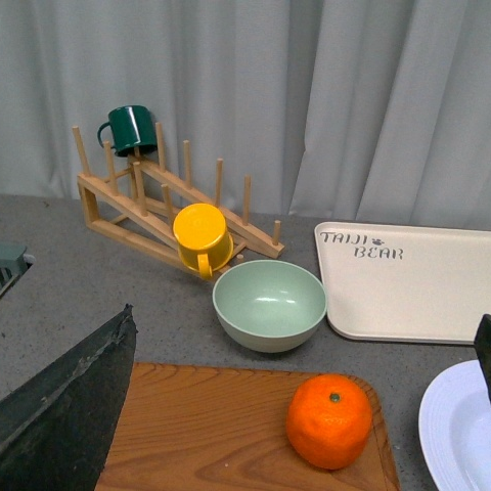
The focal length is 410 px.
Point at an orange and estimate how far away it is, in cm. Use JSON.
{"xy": [329, 411], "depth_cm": 33.2}
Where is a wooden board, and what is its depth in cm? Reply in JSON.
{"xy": [199, 427], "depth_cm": 38.5}
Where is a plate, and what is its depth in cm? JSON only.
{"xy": [465, 455], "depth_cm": 38.2}
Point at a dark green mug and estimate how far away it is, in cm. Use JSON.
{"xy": [129, 122], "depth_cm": 65.4}
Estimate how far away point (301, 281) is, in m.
0.527
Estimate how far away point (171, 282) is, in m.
0.577
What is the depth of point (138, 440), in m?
0.370
